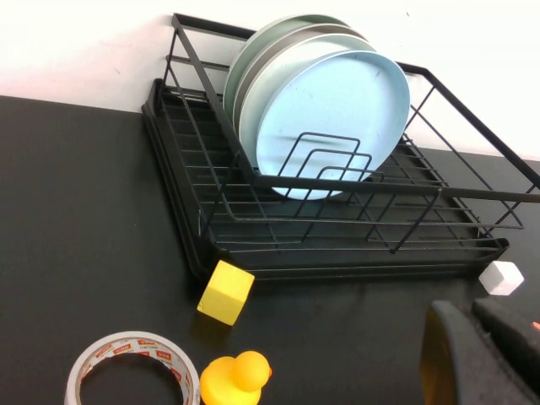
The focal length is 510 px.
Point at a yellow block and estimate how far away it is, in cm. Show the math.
Location: (224, 299)
Opposite edges: (215, 317), (237, 268)
Size in pixels = √((237 - 215)² + (317 - 268)²) = 54 px
Physical size ≈ 4.8 cm
Distance from the camera = focal length · physical size / size in pixels = 510 · 4.8 / 54 = 45.3 cm
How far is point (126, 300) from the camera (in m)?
0.446
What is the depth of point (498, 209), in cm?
84.3
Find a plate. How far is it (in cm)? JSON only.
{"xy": [351, 94], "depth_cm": 58.4}
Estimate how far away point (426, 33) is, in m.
0.764
